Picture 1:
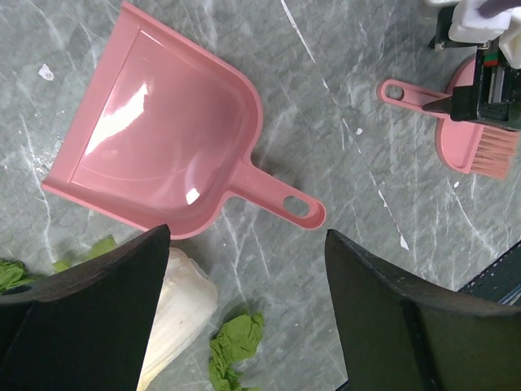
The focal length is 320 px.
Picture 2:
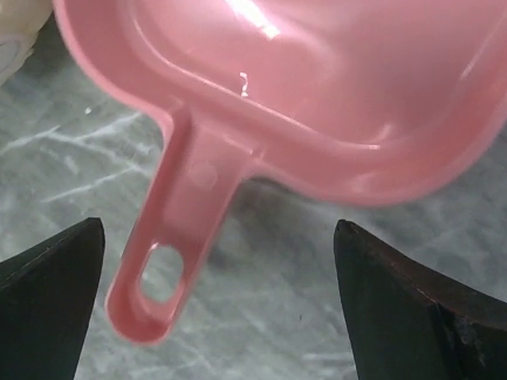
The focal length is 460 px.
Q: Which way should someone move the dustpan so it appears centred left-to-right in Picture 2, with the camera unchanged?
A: left
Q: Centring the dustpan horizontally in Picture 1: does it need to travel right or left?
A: right
